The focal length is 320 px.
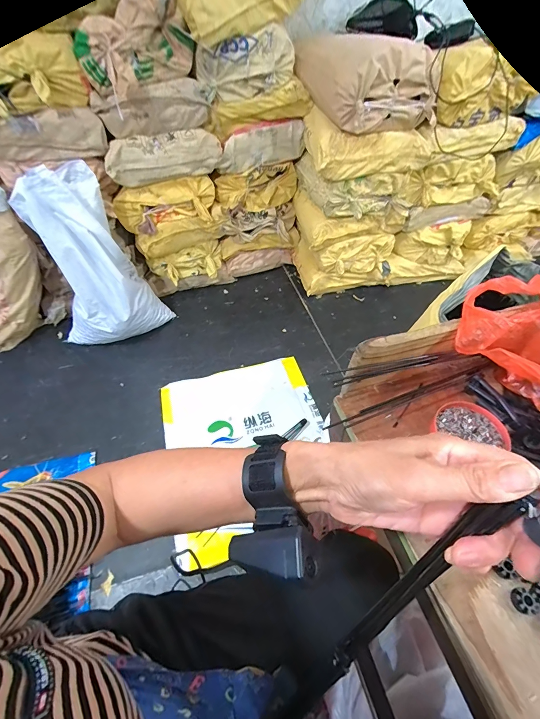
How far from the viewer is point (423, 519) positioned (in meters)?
0.218

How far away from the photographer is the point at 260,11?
0.961 meters

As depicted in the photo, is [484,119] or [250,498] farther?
[484,119]

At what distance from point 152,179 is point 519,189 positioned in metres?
1.620

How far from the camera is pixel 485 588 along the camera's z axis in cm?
29.3

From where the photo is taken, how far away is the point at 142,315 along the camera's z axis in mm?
1451

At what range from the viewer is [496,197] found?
147.4 centimetres

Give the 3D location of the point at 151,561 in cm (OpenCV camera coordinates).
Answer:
(-35.4, 60.5, 96.9)

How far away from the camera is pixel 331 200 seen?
4.291ft

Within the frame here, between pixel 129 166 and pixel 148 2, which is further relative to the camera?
pixel 129 166

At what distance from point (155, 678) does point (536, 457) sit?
459 millimetres

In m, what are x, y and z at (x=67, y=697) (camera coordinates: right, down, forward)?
(-0.116, 0.193, 0.185)

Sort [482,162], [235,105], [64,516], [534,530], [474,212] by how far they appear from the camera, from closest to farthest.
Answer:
[534,530]
[64,516]
[235,105]
[482,162]
[474,212]

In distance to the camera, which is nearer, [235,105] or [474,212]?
[235,105]

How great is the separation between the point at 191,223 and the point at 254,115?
0.480m

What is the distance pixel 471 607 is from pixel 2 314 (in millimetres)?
1926

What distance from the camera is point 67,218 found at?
1210 millimetres

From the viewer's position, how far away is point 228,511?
259 mm

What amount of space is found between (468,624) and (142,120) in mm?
1405

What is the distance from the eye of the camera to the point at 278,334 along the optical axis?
157.3cm

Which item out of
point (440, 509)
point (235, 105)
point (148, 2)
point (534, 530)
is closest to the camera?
point (534, 530)

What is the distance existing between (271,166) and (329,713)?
5.741 ft

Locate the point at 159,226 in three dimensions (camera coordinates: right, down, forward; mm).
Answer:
(-488, -586, 1425)
